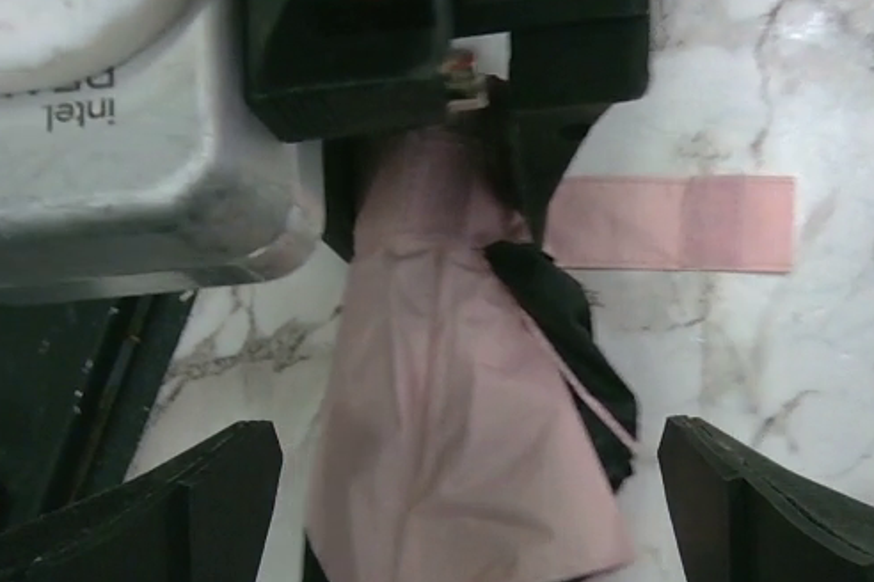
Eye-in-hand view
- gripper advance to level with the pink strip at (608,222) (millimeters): 93
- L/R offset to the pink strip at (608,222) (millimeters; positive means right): +42
